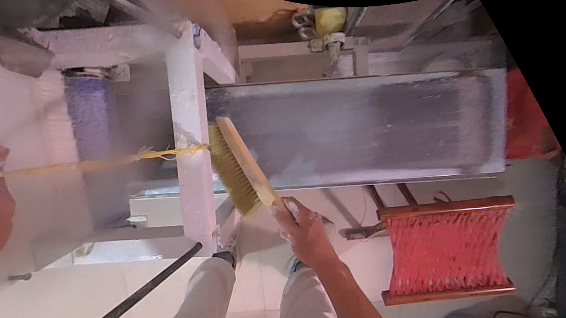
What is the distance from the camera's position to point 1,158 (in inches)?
9.81

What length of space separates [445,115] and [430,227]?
0.966 ft

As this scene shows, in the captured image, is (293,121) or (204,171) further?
(293,121)

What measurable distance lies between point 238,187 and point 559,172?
110.9 centimetres

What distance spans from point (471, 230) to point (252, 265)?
0.839 meters

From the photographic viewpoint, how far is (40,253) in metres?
0.300

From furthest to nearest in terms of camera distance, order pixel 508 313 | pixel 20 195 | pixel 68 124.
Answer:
pixel 508 313 → pixel 68 124 → pixel 20 195

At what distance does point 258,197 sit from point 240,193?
4.2 centimetres

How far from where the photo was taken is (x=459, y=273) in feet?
2.185

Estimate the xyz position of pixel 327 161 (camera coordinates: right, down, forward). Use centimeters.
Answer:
(11.8, 0.8, 63.8)

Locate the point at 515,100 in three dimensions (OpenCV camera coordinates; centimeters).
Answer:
(85.6, -21.4, 89.1)

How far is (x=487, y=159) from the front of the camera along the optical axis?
24.85 inches

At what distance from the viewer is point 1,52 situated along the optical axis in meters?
0.273

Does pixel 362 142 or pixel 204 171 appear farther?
pixel 362 142

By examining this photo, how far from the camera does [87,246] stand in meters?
0.361

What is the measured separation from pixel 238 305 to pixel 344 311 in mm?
879

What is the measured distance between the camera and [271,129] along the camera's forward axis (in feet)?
2.095

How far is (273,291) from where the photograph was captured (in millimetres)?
1109

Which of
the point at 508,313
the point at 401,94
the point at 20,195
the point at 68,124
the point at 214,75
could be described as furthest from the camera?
the point at 508,313

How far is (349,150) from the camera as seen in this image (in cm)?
63.5

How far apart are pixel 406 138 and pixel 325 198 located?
0.510m

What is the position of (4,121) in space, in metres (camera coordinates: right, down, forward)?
(-0.311, -0.042, 0.270)

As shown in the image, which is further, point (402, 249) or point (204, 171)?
point (402, 249)
